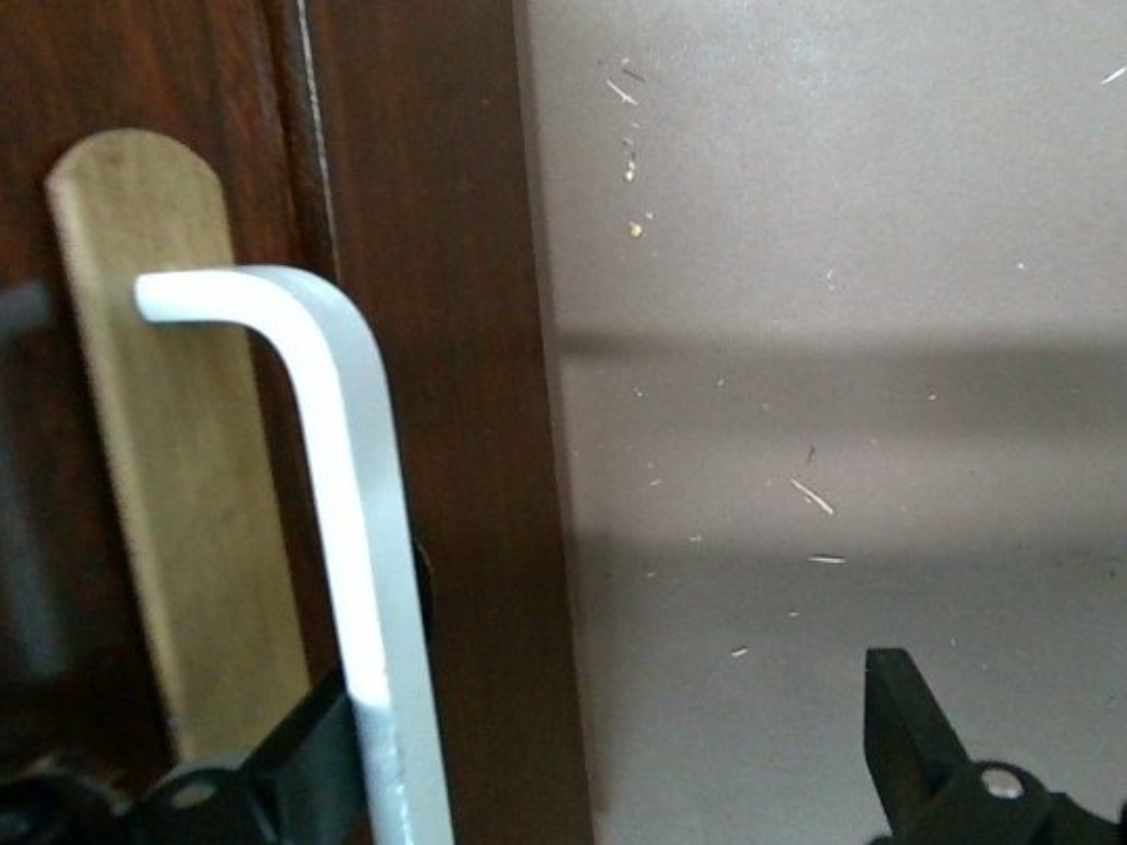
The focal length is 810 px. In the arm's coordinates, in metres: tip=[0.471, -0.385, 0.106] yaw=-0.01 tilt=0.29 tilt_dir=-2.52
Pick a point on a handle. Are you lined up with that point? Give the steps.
Handle: at (354, 498)
Going straight down, the gripper lands at: (720, 478)
Offset right in the picture ≈ -0.026 m
Offset up in the picture ≈ 0.055 m (measured in the arm's xy plane; from this camera angle, the point appears below the landing spot)
Picture right, in the arm's axes = (cos(yaw), sin(yaw)) = (cos(-0.01), sin(-0.01)) = (1.000, -0.010)
Picture up, in the arm's axes = (-sin(yaw), cos(yaw)) = (0.010, 1.000)
Move = offset right × picture right + offset up × picture up = -0.026 × (1.000, -0.010) + 0.055 × (0.010, 1.000) = (-0.025, 0.055) m
New position = tip + move = (0.471, -0.385) + (-0.025, 0.055) = (0.446, -0.330) m
Length of the move = √((-0.025)² + 0.055²) = 0.060 m
Lined up (within 0.02 m)? 0.060 ≥ 0.02, so no
